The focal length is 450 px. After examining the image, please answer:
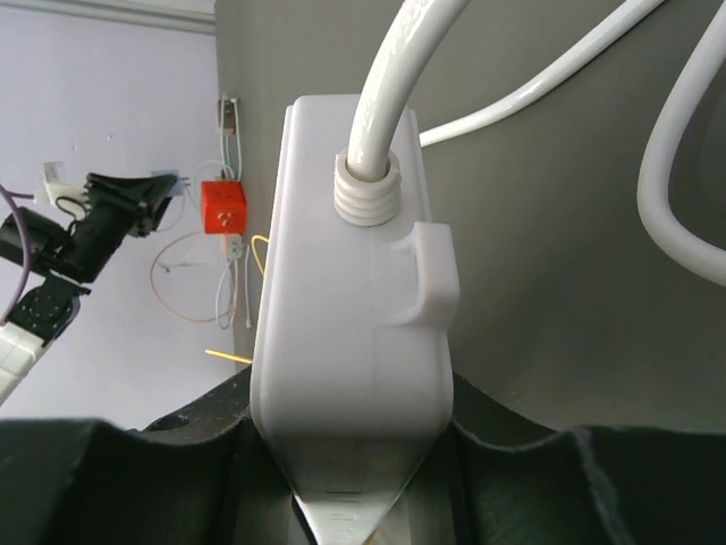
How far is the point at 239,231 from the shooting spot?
702mm

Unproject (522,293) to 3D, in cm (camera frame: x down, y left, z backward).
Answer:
(0.7, -6.4, -17.8)

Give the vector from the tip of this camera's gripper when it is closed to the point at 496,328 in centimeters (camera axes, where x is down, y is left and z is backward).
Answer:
(0.3, -6.2, -4.5)

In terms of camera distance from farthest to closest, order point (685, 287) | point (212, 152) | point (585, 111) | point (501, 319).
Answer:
point (212, 152) → point (501, 319) → point (585, 111) → point (685, 287)

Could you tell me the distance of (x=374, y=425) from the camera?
0.068 m

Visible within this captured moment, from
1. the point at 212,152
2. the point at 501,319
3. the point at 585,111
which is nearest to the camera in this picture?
the point at 585,111

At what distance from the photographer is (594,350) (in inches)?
5.89

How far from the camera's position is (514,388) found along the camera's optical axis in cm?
18.6

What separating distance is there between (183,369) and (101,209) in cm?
42.8

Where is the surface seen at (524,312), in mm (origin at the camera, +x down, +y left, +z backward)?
(15, -65, -178)

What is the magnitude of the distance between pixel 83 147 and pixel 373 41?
75.2 centimetres

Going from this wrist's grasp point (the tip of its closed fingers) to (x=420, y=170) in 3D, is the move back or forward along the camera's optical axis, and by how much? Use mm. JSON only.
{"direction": "back", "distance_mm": 55}

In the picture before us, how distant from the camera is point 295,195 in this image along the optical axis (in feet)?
0.291

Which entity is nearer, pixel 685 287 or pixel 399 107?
pixel 399 107

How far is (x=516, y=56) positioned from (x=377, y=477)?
6.29 inches

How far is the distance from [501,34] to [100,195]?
622mm

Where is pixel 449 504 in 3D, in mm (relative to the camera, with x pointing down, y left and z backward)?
(35, -13, -68)

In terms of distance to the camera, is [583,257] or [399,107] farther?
[583,257]

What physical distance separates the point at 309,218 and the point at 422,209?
22 millimetres

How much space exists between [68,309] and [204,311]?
374 mm

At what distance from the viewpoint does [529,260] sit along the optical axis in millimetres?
173

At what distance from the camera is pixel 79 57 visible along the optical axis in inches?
30.91

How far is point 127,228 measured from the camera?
0.645m

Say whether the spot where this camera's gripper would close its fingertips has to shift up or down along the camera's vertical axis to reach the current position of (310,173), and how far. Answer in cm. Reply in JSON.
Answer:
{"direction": "up", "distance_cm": 4.1}

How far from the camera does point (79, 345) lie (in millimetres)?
852

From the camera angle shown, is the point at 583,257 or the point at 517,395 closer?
the point at 583,257

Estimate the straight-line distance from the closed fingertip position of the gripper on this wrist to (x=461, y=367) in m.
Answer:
0.091
